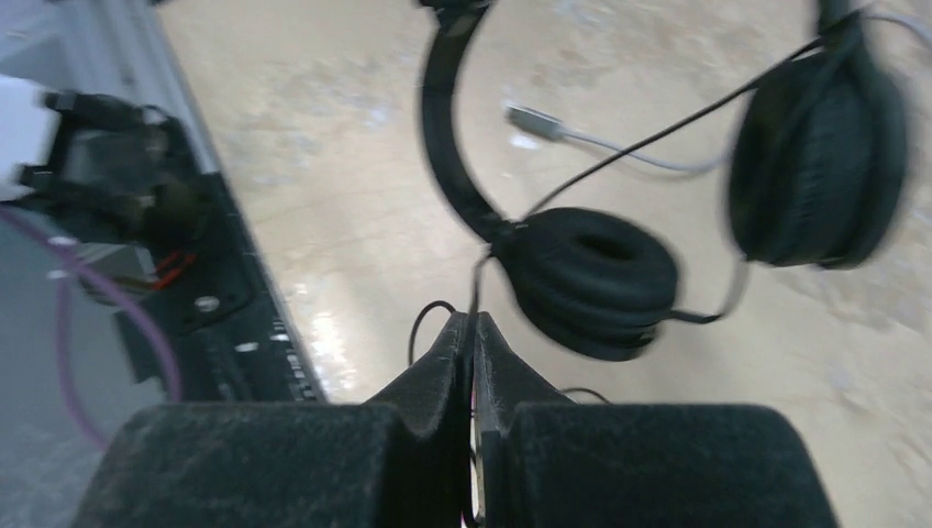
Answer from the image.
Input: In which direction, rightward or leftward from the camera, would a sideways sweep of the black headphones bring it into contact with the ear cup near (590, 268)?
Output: leftward
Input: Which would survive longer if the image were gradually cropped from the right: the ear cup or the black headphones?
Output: the ear cup
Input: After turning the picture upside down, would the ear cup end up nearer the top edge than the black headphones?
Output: yes
